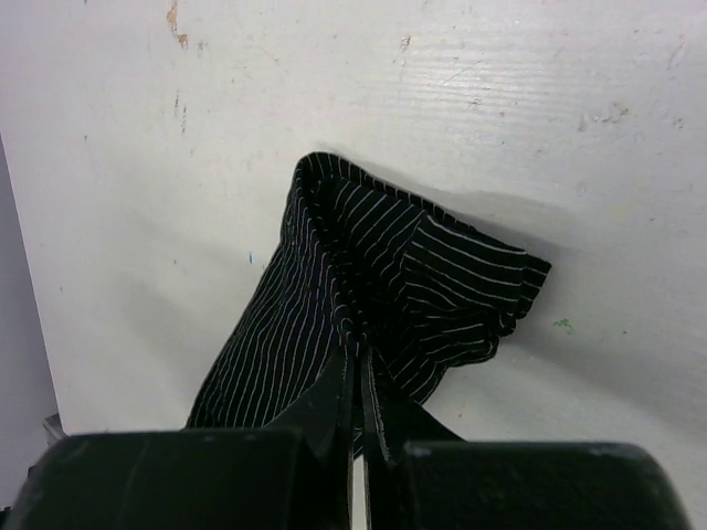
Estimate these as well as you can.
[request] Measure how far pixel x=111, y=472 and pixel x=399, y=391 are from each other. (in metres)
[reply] 0.072 metres.
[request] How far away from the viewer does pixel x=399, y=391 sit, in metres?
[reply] 0.098 metres.
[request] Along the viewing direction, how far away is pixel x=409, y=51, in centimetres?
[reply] 15.3 centimetres.
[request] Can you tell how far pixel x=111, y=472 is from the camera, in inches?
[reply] 1.3 inches.
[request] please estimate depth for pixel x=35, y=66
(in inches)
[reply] 12.9 inches.
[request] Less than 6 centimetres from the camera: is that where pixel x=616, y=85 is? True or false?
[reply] False.
